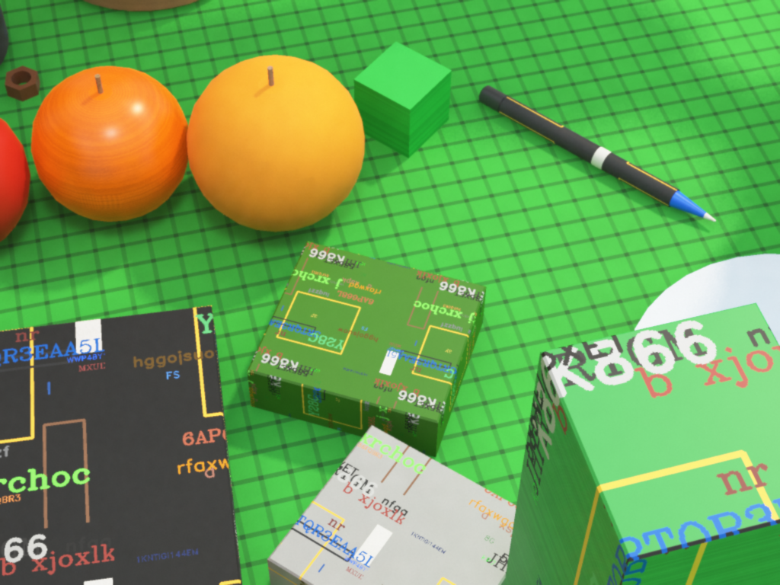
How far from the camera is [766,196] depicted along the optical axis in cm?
72.4

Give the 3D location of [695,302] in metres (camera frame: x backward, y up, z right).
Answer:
(-0.665, -0.004, 0.140)

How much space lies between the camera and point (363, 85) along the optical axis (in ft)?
2.365

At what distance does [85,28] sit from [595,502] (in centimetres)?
49.6

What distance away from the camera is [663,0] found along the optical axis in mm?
813

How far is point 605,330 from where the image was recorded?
0.672 meters

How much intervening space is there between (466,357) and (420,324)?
0.089 feet

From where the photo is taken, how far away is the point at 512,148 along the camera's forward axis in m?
0.742

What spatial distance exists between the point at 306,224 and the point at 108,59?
17.4cm

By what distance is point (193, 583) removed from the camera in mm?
565

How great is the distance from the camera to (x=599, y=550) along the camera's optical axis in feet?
1.335

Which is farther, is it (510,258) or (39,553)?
(510,258)

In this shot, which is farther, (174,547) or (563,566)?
(174,547)

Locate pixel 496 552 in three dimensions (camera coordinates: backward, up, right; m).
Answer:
(-0.570, -0.102, 0.042)

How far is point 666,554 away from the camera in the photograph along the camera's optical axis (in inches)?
15.19

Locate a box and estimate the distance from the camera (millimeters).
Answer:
[368, 346], 630 millimeters

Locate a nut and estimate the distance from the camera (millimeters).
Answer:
(20,78), 766 millimeters

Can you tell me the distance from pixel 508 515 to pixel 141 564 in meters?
0.147

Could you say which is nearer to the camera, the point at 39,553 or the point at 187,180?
the point at 39,553
